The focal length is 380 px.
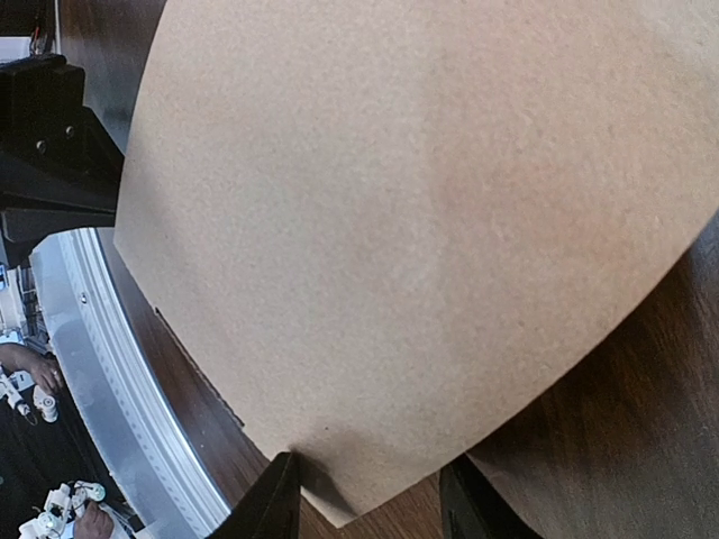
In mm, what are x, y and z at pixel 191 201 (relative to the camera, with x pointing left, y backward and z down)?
(50, -101, -19)

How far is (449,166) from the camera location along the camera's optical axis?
0.07 metres

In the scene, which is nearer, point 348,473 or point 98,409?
point 348,473

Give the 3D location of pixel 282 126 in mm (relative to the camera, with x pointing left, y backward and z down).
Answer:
(19, -83, -33)

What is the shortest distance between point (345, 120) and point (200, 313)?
7.3cm

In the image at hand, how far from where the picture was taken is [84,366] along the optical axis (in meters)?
0.37

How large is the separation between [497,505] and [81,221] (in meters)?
0.19

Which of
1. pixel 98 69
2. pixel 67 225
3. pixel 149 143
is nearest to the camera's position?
pixel 149 143

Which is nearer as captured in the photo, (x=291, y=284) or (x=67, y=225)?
(x=291, y=284)

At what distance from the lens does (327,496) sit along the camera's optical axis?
0.10 meters

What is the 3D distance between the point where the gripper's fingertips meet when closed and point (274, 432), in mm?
31

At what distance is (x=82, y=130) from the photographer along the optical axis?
0.14 meters

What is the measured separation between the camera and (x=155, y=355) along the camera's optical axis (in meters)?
0.22

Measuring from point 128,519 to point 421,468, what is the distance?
72.5 centimetres

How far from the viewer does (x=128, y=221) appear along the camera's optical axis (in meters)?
0.13

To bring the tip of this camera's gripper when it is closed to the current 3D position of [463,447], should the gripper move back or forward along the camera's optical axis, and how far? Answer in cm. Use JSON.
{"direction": "back", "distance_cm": 2.0}

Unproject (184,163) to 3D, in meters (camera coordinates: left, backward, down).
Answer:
(0.052, -0.099, -0.030)

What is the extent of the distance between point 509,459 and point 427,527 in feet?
0.18

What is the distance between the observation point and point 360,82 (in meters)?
0.07

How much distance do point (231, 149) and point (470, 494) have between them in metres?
0.10

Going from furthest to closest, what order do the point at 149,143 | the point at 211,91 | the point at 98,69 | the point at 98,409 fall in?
the point at 98,409, the point at 98,69, the point at 149,143, the point at 211,91

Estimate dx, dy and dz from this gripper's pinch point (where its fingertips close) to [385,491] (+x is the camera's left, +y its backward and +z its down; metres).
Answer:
(-0.004, 0.006, 0.003)

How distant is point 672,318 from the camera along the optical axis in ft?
0.22

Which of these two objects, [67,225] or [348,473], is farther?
[67,225]

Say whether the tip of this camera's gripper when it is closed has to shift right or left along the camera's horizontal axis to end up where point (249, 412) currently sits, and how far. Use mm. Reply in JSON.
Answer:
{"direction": "left", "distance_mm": 37}

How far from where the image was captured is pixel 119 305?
235 millimetres

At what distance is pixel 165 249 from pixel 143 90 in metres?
0.06
